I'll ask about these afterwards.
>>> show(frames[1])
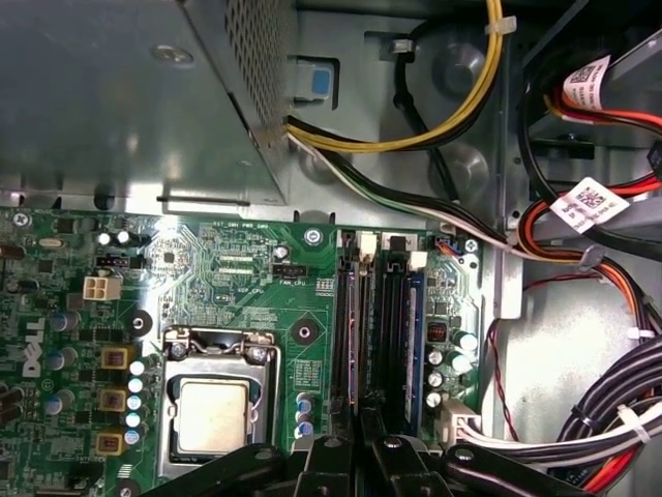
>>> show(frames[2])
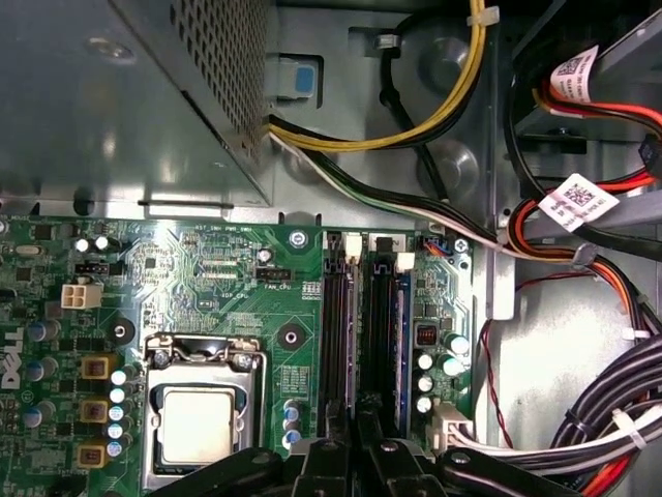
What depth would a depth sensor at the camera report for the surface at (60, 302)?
around 6.9 inches
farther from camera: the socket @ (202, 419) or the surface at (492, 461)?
the socket @ (202, 419)
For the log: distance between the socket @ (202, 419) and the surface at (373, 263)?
around 3.9 inches
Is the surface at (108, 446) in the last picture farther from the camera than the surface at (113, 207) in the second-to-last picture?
no
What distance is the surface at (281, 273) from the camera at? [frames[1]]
around 7.1 inches
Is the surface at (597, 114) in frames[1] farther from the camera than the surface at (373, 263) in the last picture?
no
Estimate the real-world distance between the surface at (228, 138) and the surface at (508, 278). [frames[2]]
around 5.7 inches
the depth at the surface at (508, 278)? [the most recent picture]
around 7.5 inches
